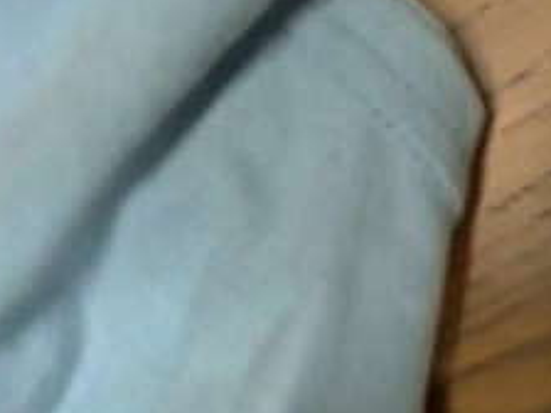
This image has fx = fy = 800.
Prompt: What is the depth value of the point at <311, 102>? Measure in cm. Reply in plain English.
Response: Roughly 14.0 centimetres from the viewpoint.

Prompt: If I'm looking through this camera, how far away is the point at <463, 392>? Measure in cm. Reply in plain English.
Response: 14.0 centimetres from the camera.

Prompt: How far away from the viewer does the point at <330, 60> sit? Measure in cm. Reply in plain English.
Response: About 13.9 centimetres.

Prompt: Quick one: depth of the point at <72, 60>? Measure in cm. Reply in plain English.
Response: The depth is 13.7 centimetres.

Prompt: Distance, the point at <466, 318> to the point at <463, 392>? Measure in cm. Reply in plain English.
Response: Around 1.4 centimetres.

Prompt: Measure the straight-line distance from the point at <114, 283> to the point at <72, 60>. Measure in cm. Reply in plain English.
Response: approx 4.1 centimetres

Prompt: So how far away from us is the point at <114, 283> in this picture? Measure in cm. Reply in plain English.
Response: The camera is 15.3 centimetres from the point at <114, 283>.

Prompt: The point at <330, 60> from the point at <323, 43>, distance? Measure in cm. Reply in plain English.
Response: Straight line: 0.3 centimetres.

